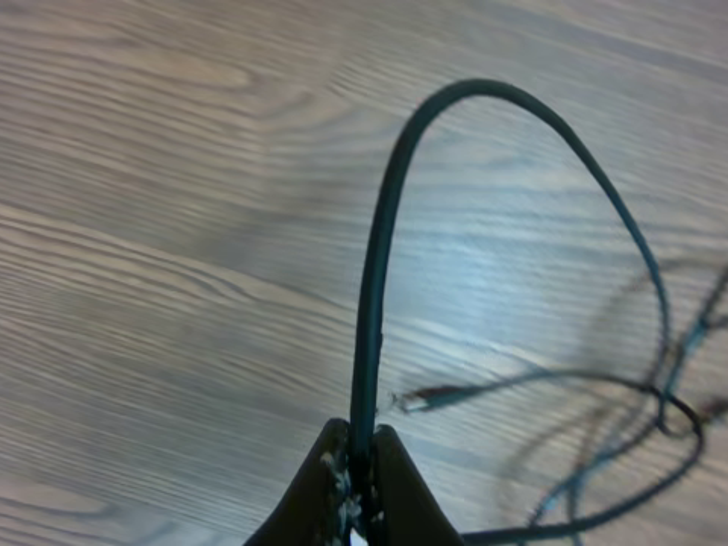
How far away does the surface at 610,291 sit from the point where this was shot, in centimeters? It's 31.4 cm away.
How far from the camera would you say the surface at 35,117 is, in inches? Looks like 12.2 in.
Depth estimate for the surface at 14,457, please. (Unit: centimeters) The camera is 30.7 cm from the surface at 14,457.
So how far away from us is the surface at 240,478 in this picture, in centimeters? The depth is 30.9 cm.
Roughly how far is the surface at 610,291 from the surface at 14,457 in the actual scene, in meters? Best guess: 0.391 m.
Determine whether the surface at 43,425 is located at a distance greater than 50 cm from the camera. No
